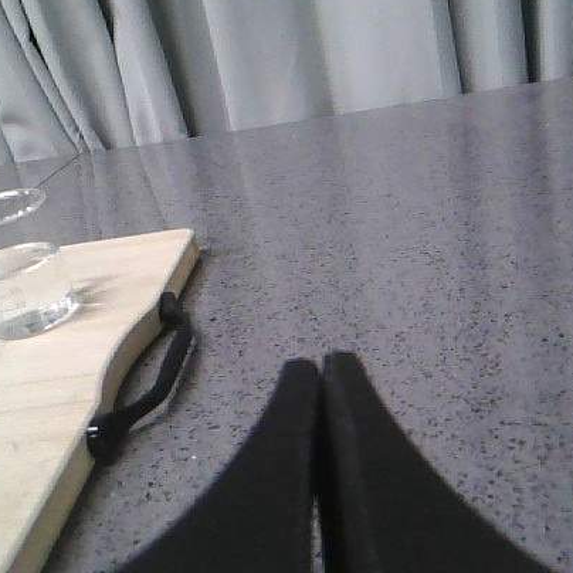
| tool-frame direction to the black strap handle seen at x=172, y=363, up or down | down |
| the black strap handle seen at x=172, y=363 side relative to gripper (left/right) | left |
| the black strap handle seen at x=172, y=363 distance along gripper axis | 158 mm |
